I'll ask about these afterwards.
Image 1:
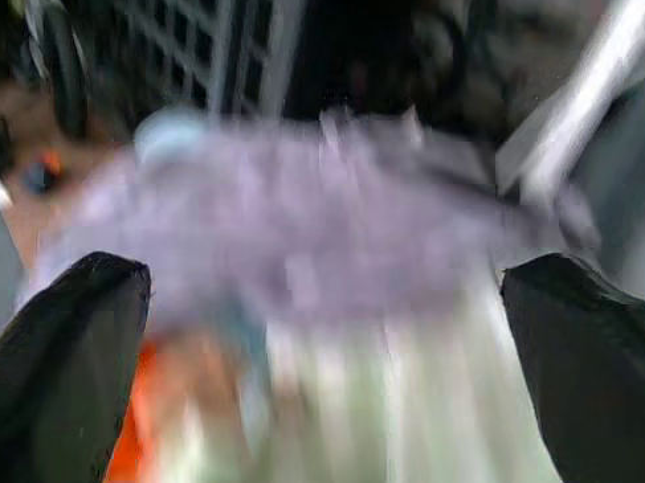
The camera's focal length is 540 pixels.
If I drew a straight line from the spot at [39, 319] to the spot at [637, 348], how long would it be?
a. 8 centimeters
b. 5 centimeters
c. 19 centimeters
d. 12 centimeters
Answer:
a. 8 centimeters
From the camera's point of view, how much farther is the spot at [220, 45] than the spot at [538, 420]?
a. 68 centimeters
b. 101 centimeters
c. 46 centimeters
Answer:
b. 101 centimeters
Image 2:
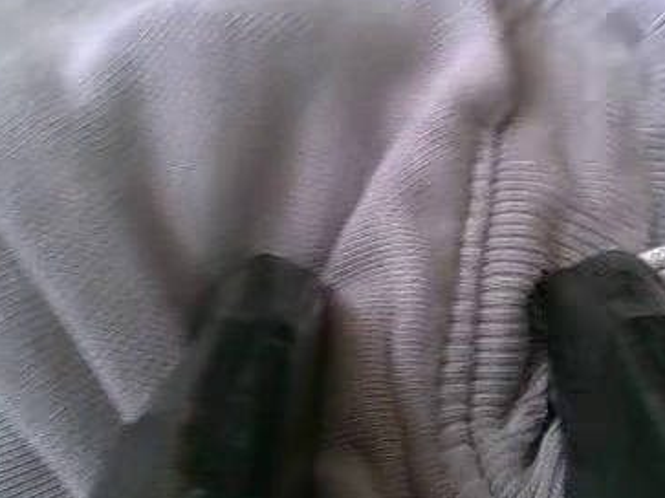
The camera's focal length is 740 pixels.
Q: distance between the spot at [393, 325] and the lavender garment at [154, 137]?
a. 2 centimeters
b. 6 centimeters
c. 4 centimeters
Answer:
c. 4 centimeters
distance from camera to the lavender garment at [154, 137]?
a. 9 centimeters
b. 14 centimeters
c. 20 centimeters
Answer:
a. 9 centimeters
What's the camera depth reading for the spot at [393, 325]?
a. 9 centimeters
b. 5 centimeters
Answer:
a. 9 centimeters
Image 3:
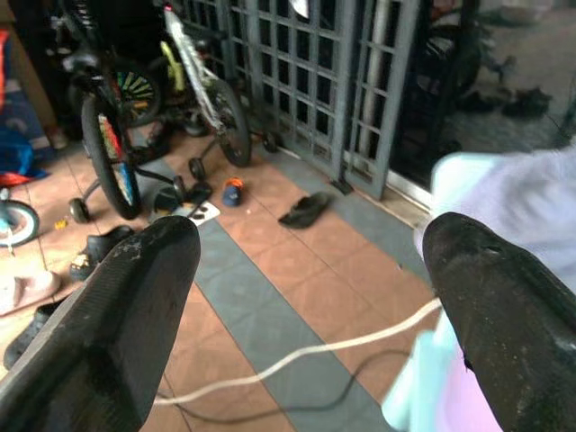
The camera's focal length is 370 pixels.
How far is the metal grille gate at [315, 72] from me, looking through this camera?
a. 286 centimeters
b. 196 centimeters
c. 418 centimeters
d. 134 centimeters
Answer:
d. 134 centimeters
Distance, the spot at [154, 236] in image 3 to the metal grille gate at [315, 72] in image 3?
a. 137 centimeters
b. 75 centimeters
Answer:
a. 137 centimeters
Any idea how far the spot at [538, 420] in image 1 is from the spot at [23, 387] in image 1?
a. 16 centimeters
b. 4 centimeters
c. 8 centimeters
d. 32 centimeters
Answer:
c. 8 centimeters
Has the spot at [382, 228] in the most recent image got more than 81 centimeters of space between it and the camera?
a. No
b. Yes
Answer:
b. Yes
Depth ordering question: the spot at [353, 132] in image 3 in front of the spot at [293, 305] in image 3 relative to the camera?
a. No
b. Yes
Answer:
a. No
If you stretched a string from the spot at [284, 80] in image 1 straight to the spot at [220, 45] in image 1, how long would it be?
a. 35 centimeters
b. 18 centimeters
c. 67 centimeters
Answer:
b. 18 centimeters
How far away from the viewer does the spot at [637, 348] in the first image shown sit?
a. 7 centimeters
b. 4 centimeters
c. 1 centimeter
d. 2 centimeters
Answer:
a. 7 centimeters
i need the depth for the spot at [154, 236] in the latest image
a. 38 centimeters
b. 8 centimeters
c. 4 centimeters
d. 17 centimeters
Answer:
b. 8 centimeters
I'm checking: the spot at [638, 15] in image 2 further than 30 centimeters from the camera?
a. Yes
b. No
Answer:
b. No
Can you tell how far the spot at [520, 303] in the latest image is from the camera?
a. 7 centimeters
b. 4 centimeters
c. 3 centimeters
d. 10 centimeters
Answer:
a. 7 centimeters
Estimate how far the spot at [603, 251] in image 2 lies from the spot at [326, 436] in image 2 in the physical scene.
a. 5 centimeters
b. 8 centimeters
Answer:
a. 5 centimeters
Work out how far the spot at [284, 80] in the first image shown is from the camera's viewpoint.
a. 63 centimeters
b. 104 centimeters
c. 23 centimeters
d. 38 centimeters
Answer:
b. 104 centimeters
